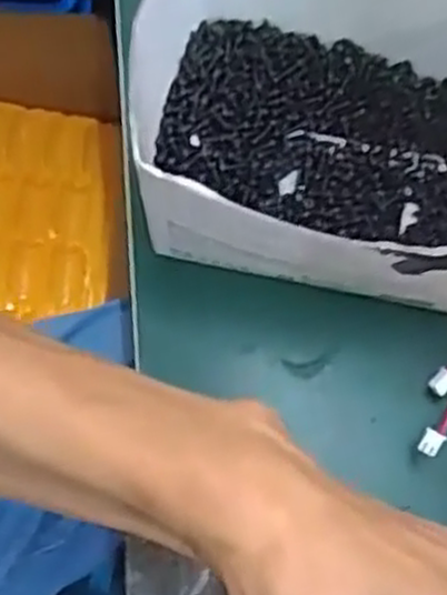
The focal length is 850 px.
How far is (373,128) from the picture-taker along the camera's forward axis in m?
0.326

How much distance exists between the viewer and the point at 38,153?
1013 millimetres

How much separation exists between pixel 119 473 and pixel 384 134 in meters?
0.171

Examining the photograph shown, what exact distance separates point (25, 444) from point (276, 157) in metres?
0.146

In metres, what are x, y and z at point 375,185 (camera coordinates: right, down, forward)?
(0.057, -0.042, 0.316)

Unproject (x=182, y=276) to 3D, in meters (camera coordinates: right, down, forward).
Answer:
(-0.015, -0.008, 0.329)

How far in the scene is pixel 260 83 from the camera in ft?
1.060

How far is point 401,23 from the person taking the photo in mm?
314

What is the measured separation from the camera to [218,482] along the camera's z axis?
9.11 inches

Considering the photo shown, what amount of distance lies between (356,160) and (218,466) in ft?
0.467

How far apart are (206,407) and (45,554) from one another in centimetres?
23.4

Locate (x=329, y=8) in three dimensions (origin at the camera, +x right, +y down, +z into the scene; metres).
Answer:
(0.039, -0.106, 0.312)

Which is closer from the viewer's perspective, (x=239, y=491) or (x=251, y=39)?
(x=239, y=491)

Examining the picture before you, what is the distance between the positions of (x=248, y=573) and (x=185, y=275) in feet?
0.437

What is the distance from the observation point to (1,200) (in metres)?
0.973

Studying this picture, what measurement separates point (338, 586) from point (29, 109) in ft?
2.870

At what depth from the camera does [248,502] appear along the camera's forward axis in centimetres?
22.9

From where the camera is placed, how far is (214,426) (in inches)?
9.62

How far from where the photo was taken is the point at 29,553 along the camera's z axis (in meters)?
0.440
